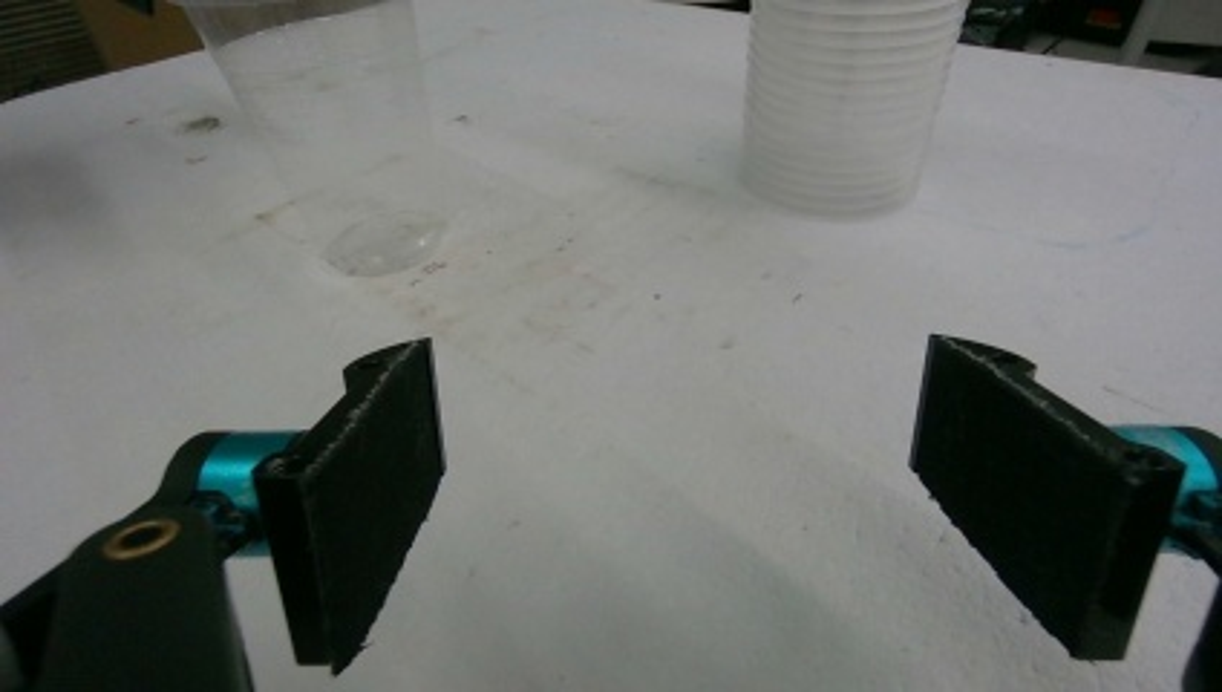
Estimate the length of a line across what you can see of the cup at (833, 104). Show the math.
Actual size: about 6.4 cm
Endpoints: (748, 100), (935, 110)
Size in pixels = sqrt((935 - 748)^2 + (110 - 100)^2) = 187 px
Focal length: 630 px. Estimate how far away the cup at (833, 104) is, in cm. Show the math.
Depth = focal length * actual size / size in pixels = 630 * 6.4 / 187 = 21.6 cm
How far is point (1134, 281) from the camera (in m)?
0.19
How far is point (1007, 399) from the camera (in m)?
0.08
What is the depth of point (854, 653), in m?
0.12
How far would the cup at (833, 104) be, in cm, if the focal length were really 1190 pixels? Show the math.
Depth = focal length * actual size / size in pixels = 1190 * 6.4 / 187 = 40.7 cm
